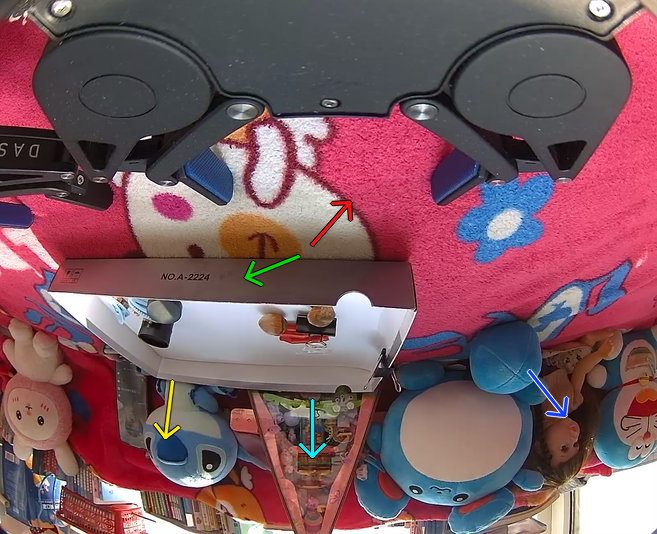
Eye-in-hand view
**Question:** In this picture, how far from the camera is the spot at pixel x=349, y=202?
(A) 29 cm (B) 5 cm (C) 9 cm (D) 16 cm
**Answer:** (D)

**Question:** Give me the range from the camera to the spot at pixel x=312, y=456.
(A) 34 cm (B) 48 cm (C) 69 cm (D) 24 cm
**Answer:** (A)

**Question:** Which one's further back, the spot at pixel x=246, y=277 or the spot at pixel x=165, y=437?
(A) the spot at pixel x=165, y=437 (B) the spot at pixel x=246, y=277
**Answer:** (A)

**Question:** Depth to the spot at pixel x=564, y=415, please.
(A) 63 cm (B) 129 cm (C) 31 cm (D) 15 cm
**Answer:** (C)

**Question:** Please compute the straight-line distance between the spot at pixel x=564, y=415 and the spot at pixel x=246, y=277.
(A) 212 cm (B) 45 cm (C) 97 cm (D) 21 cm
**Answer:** (B)

